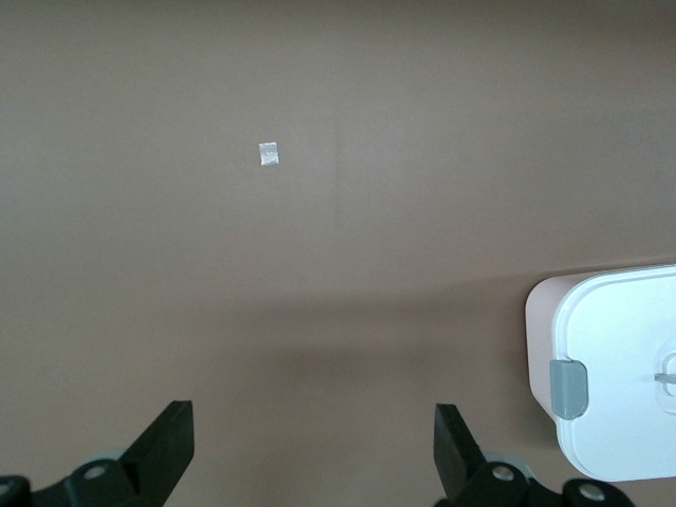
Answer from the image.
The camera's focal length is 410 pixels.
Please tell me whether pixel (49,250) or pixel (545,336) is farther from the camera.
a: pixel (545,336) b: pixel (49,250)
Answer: b
